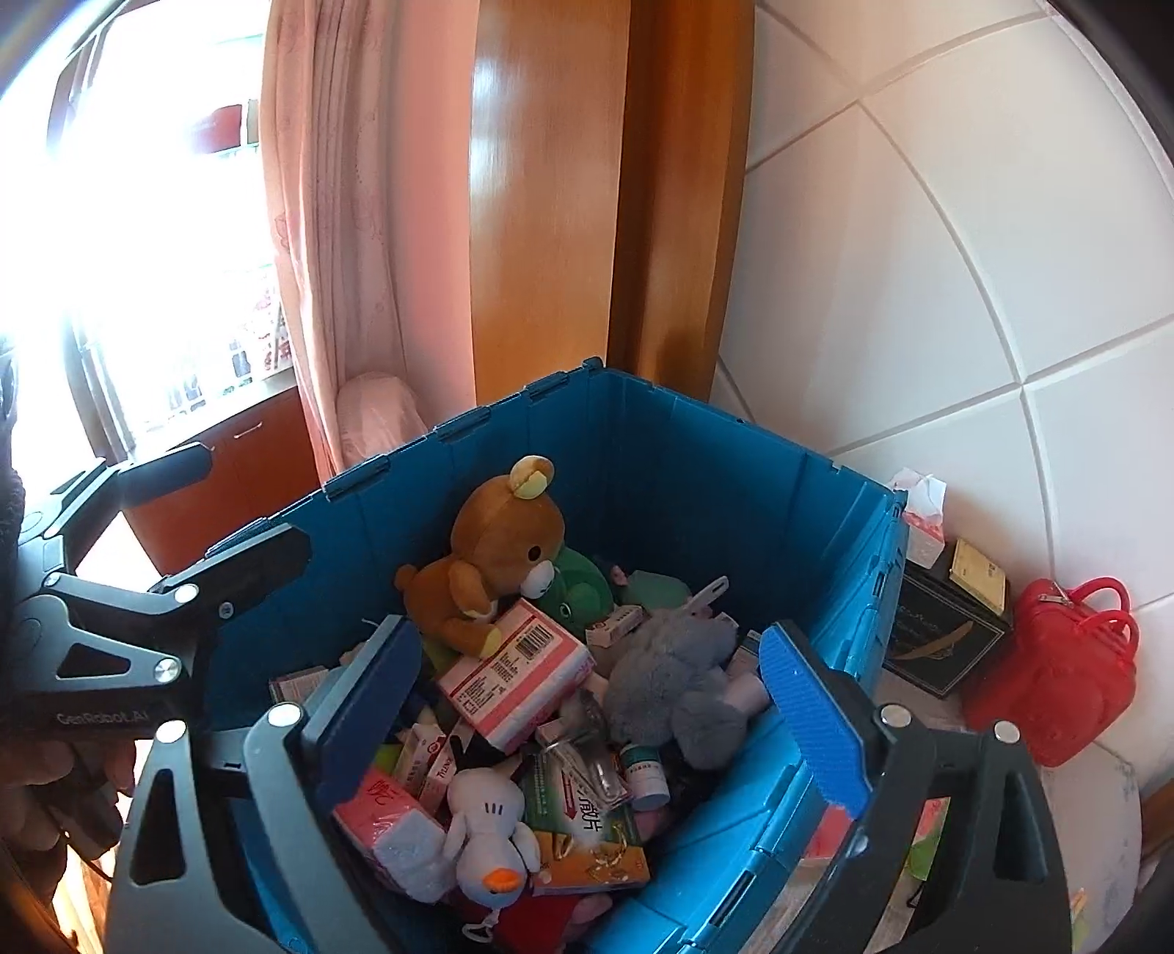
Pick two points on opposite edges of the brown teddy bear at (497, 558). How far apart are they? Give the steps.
Real span: about 10.3 cm
Opposite edges: (456, 519), (537, 596)
Apparent span = sqrt((537 - 456)^2 + (596 - 519)^2) = 112 px
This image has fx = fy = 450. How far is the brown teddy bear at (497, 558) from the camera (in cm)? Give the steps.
Distance = focal length * real span / apparent span = 450 * 10.3 / 112 = 41.4 cm
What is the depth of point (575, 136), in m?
0.447
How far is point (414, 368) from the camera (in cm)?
128.9
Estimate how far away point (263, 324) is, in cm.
114.9
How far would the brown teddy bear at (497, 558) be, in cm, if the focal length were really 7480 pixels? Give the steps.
Distance = focal length * real span / apparent span = 7480 * 10.3 / 112 = 687.9 cm
